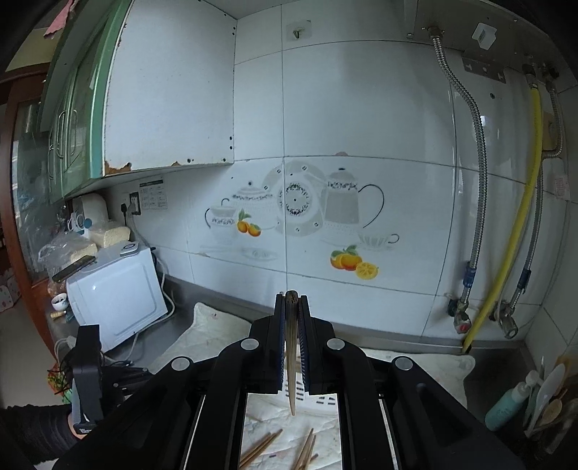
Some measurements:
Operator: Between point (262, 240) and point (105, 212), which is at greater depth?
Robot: Point (105, 212)
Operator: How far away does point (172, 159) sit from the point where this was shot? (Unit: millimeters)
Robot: 315 millimeters
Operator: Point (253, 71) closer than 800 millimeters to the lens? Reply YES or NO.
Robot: YES
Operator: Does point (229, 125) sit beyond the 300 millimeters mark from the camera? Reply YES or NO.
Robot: YES
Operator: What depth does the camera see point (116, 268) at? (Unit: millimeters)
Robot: 488 millimeters
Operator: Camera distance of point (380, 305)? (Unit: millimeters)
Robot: 427 millimeters
